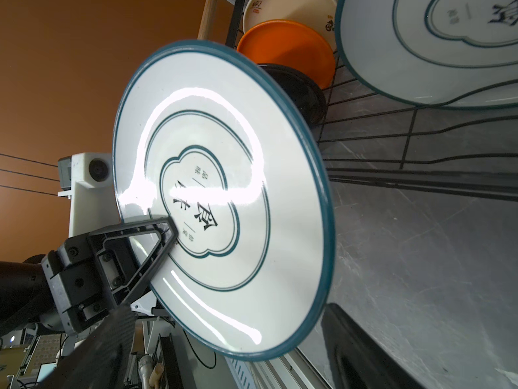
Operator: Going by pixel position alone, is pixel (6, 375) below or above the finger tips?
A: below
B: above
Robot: A
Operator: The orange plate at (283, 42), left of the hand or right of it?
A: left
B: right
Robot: B
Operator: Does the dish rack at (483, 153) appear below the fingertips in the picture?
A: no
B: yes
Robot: A
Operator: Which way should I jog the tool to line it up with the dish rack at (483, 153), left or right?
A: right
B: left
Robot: A
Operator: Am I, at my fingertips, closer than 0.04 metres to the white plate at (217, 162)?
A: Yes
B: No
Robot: B
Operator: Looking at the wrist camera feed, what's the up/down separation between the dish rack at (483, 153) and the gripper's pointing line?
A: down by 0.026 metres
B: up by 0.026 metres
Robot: B
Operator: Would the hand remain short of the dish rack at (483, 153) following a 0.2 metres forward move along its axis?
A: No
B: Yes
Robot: A
